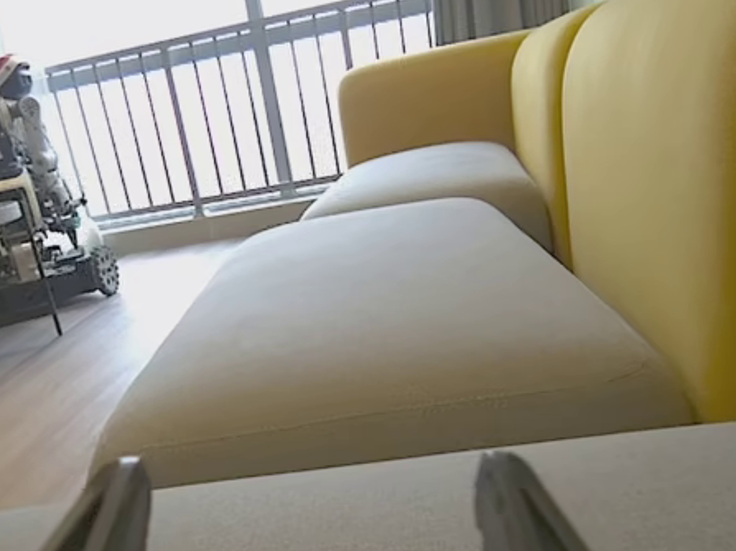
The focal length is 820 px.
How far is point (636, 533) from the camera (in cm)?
38.2
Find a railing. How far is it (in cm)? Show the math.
Position in the image: (191, 117)
Opposite edges: (232, 26), (271, 196)
Size in the image = √((271 − 232)² + (196 − 26)²) = 174 px
Real size ≈ 73.4 cm
Depth = focal length × real size / size in the image = 820 × 73.4 / 174 = 345.9 cm
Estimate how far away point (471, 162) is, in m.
1.981
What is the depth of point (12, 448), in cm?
169.6
